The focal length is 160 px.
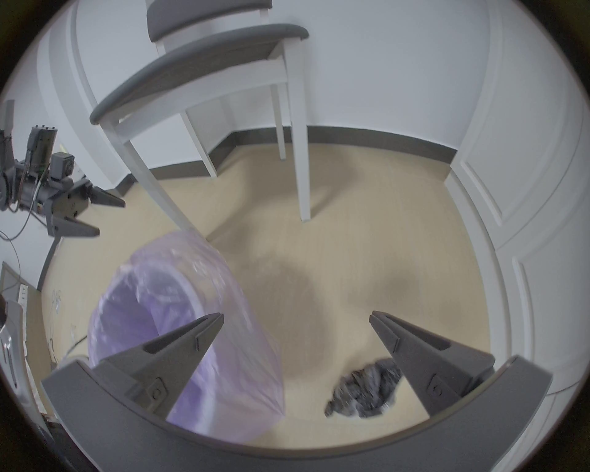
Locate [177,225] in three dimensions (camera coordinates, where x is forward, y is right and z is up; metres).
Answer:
(0.363, -0.311, 0.031)

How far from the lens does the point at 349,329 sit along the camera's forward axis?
303 millimetres

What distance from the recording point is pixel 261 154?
720mm

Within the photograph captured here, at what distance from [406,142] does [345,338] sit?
0.860 metres

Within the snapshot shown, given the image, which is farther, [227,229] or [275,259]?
[227,229]

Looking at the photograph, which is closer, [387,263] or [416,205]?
[387,263]

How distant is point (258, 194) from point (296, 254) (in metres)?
0.281

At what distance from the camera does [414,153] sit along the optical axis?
0.634m

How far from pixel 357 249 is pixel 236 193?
46.9 cm

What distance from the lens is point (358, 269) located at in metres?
0.374

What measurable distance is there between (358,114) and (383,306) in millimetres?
750

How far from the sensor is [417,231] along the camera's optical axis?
1.353 feet

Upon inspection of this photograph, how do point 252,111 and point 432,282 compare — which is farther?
point 252,111

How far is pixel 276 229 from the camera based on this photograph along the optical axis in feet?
1.527

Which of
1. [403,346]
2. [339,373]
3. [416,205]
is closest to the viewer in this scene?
[403,346]

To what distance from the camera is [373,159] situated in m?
0.627

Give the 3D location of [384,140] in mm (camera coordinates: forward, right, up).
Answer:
(634, 436, 465)

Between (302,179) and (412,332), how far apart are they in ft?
1.126

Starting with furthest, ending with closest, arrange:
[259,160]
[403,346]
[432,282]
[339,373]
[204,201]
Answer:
[259,160]
[204,201]
[432,282]
[339,373]
[403,346]

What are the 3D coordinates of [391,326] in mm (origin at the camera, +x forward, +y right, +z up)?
(69, 51, -47)

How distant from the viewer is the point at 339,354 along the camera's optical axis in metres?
0.277

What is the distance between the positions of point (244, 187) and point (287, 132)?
15.32 inches

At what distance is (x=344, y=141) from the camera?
2.269 ft
